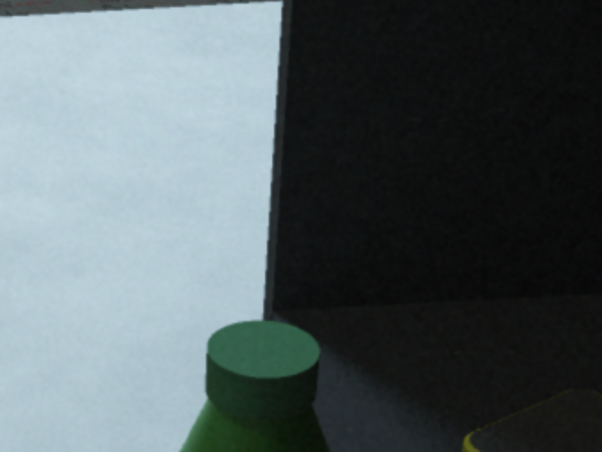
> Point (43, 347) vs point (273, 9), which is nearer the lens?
point (43, 347)
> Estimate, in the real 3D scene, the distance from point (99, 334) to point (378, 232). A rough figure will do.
5 inches
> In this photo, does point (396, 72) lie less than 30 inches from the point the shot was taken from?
yes
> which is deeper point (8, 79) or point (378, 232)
point (8, 79)
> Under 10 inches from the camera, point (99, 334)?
no
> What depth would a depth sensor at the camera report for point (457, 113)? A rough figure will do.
26 inches
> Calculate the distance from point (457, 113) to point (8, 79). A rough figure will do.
15 inches
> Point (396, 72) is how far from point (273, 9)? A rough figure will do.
18 inches
